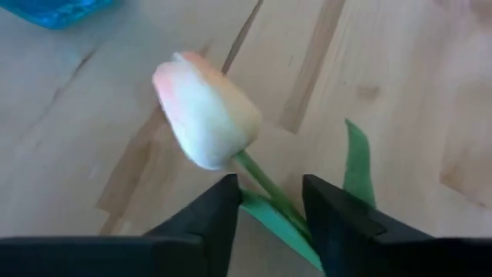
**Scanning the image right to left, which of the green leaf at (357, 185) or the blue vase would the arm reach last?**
the blue vase

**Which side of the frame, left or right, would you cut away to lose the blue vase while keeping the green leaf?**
left

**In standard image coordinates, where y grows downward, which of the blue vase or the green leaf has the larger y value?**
the green leaf

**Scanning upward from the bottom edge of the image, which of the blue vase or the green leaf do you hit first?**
the green leaf

